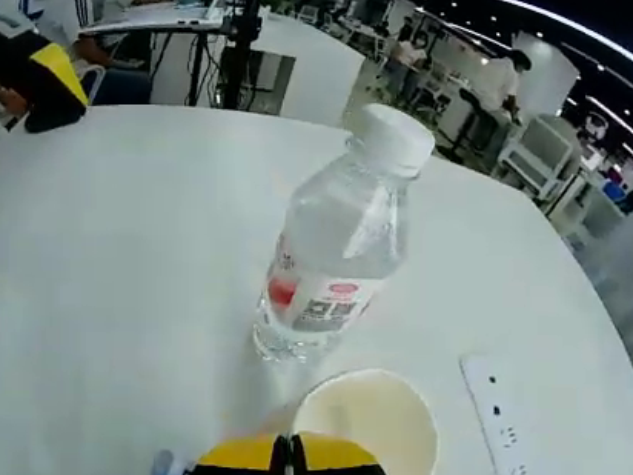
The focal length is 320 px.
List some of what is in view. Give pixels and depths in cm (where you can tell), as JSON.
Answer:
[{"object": "white power strip", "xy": [507, 468], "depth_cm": 21.4}, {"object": "clear water bottle", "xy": [337, 257]}, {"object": "cream paper cup", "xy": [364, 428]}]

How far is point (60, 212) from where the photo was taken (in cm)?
25.9

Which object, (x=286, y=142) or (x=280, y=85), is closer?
(x=286, y=142)

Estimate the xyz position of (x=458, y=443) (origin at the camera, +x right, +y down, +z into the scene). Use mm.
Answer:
(130, 171, 222)

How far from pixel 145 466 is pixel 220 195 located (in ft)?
0.912

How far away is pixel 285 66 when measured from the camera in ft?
6.833

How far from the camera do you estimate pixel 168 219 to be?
11.79 inches

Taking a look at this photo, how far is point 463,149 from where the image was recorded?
3.640m

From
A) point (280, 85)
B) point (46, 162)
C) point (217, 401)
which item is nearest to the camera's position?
point (217, 401)

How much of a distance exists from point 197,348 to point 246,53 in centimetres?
75.2

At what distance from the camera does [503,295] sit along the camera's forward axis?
405mm

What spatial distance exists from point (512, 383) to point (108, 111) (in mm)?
692

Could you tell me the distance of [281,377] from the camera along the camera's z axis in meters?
0.222

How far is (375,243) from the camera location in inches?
6.07

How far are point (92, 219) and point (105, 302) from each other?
10.5 cm

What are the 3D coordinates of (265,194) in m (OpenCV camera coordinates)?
(-0.059, -0.051, 0.375)

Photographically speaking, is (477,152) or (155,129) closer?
(155,129)

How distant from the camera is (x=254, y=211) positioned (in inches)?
13.65
